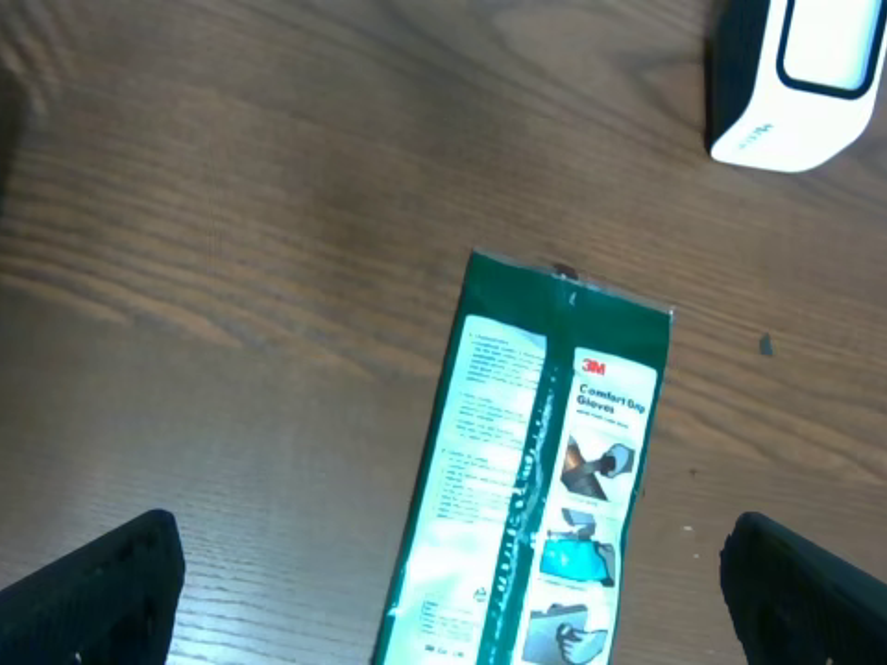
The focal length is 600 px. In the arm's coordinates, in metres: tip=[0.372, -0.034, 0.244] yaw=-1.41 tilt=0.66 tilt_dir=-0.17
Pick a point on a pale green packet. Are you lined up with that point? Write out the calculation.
Pale green packet: at (514, 538)
Going straight down, the gripper lands at: (333, 464)
Error right in the image ~ 0.103 m
Error up in the image ~ -0.041 m
Image right, in the arm's axes = (cos(yaw), sin(yaw)) = (cos(-1.41), sin(-1.41)) = (0.160, -0.987)
Image up, in the arm's axes = (-sin(yaw), cos(yaw)) = (0.987, 0.160)
Move = error right * image right + error up * image up = 0.103 * (0.160, -0.987) + (-0.041) * (0.987, 0.160) = (-0.024, -0.108) m
Goal = tip + move = (0.372, -0.034) + (-0.024, -0.108) = (0.348, -0.142) m
Length of the move = sqrt((-0.024)**2 + (-0.108)**2) = 0.111 m
Lined up (within 0.02 m)? 0.111 >= 0.02, so no
